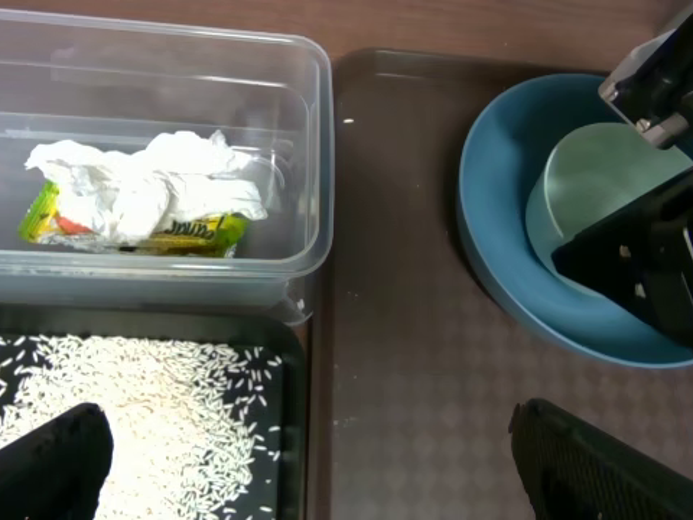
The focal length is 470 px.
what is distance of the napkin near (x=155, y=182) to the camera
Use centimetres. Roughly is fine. 26
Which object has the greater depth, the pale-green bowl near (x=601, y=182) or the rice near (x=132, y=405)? pale-green bowl
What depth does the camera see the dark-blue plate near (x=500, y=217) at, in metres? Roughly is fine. 0.34
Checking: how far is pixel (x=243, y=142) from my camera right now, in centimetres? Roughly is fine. 31
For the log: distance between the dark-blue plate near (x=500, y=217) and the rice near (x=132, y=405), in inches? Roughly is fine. 10
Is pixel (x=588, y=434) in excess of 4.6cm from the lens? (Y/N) Y
